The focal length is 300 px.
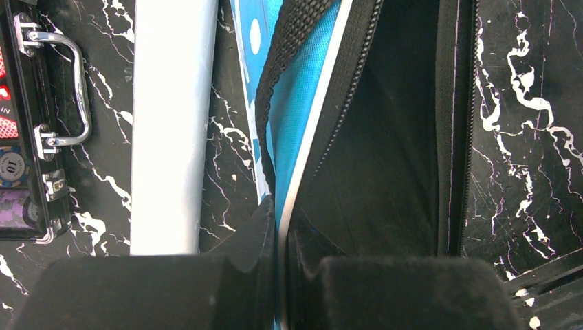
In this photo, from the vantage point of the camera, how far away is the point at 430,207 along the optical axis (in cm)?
30.3

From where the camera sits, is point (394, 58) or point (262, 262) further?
point (394, 58)

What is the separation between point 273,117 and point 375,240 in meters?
0.246

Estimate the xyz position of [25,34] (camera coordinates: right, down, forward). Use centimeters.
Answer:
(-22.7, -11.7, 25.7)

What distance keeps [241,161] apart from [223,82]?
8.1cm

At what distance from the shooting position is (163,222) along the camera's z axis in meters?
0.273

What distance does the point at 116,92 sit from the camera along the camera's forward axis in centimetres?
30.0

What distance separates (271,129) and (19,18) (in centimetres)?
28.8

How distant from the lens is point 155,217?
0.271 metres

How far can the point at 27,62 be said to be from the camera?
264 mm

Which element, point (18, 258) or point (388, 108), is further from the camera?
point (18, 258)

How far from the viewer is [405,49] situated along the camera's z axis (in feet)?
0.870

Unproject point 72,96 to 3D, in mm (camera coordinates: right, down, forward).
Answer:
(-218, -73, 301)

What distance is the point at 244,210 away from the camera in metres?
0.325

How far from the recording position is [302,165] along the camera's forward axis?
3.76 inches

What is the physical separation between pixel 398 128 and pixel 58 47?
1.124ft

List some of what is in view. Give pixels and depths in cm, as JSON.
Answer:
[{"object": "bag", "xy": [399, 151], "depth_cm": 29.2}, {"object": "black strap", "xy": [291, 41], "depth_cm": 9.3}]

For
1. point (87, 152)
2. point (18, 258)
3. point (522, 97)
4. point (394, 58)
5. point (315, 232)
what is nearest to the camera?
point (315, 232)
